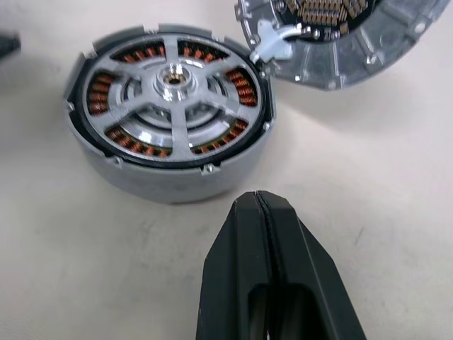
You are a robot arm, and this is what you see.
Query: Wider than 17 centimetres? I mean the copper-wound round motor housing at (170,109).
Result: no
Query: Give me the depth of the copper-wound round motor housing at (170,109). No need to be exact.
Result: approx. 12 centimetres
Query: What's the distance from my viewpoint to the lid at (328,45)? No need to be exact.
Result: approx. 12 centimetres
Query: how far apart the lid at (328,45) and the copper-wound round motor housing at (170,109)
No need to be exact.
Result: approx. 7 centimetres
